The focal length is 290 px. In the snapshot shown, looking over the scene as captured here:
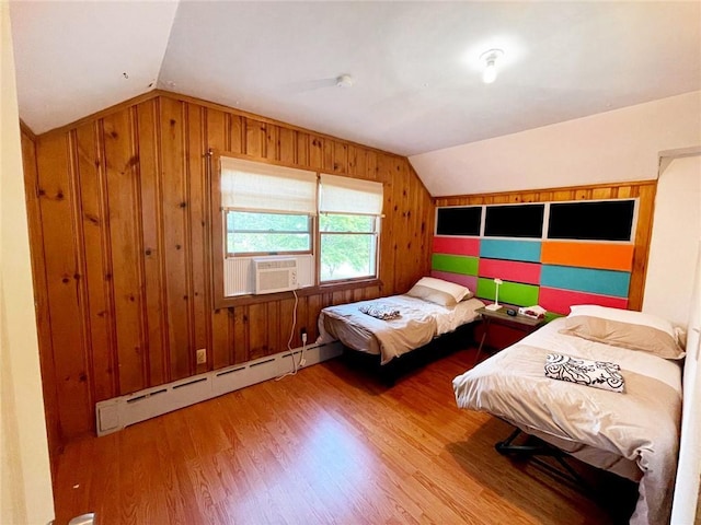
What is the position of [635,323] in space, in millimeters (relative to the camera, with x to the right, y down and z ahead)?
(2201, 469, 2260)

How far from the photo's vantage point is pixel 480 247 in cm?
377

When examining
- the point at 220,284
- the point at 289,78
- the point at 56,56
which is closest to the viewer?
the point at 56,56

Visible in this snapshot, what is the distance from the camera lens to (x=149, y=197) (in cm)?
215

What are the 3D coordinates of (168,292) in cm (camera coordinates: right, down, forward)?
(-141, 23, 227)

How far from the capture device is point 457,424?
2227 millimetres

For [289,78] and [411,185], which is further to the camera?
[411,185]

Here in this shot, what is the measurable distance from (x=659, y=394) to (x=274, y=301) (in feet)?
8.93

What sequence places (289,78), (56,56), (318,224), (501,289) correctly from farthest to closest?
(501,289), (318,224), (289,78), (56,56)

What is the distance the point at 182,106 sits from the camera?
7.31ft

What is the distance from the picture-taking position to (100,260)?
2010 millimetres

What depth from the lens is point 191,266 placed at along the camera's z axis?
2.36m

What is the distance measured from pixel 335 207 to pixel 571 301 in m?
2.64

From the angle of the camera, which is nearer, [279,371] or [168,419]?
[168,419]

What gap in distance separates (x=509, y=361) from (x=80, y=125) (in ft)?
10.4

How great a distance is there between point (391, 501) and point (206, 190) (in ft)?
8.10

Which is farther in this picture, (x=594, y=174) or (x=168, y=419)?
(x=594, y=174)

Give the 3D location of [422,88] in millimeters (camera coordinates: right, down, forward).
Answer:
(496, -1208, 2025)

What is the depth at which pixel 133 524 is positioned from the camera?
1.44 m

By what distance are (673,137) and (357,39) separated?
2.50 metres

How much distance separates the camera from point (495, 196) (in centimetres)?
359

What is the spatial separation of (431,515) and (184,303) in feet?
7.13

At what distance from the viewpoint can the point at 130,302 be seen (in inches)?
84.3
